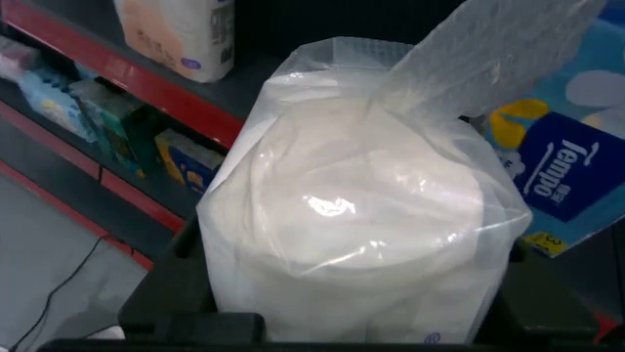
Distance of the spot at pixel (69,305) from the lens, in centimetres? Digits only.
104.8
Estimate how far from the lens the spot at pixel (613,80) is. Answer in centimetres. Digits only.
24.4
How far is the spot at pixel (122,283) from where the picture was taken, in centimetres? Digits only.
109.3
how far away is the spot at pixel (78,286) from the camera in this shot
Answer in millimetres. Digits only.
1078
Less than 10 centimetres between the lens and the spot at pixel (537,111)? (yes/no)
No
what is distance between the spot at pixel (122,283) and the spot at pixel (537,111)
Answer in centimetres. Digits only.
125.7
